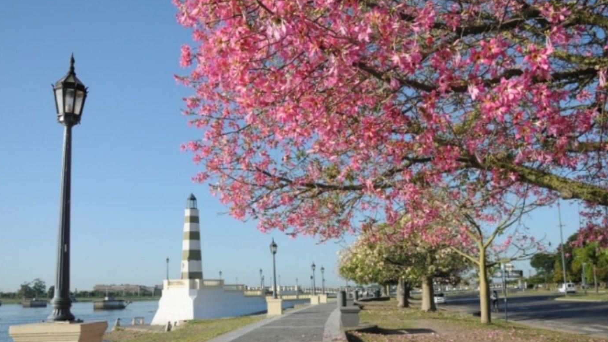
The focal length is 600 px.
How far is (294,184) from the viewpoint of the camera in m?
10.3

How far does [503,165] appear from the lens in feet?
27.0

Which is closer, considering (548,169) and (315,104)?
(315,104)

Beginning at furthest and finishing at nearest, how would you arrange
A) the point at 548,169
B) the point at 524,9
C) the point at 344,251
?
1. the point at 344,251
2. the point at 548,169
3. the point at 524,9

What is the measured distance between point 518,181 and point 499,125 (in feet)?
5.41

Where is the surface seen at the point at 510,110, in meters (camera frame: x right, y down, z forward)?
(2.23, -0.65, 6.47)

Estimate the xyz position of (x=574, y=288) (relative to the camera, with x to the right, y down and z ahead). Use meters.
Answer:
(33.15, 14.39, 73.33)

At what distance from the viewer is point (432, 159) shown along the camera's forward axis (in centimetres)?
835

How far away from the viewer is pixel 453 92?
23.1ft

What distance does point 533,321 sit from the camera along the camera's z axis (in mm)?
27104

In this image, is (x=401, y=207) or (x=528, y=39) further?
(x=401, y=207)

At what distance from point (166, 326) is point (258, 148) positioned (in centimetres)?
3193

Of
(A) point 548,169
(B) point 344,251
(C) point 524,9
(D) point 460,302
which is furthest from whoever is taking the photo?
(D) point 460,302

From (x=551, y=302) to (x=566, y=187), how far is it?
4376 cm

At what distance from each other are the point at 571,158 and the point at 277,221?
519cm

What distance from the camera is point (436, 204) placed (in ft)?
37.8

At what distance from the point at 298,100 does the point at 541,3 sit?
125 inches

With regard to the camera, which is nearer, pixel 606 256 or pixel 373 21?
pixel 373 21

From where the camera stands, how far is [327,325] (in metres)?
20.3

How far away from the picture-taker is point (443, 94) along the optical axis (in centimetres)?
655

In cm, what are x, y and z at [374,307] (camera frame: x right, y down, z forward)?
(435, 846, 3724)

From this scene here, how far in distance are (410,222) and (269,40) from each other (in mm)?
8502

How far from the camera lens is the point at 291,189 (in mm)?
10529
